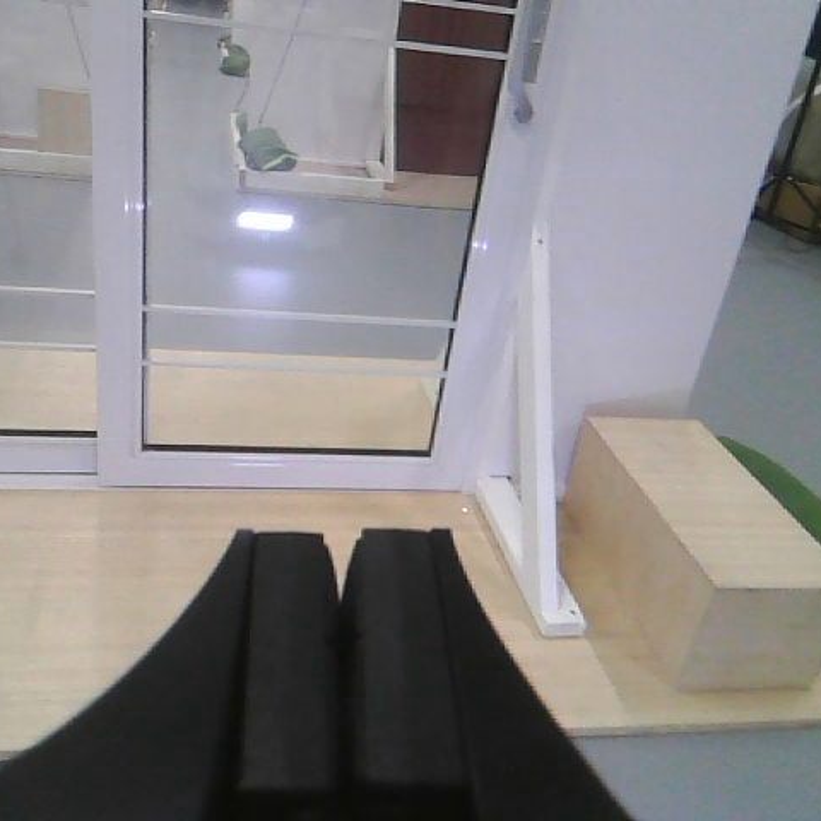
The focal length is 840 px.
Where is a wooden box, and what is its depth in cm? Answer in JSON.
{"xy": [739, 602], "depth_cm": 126.2}
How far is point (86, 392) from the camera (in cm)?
157.6
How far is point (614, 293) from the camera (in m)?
1.594
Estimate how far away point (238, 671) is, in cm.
9.3
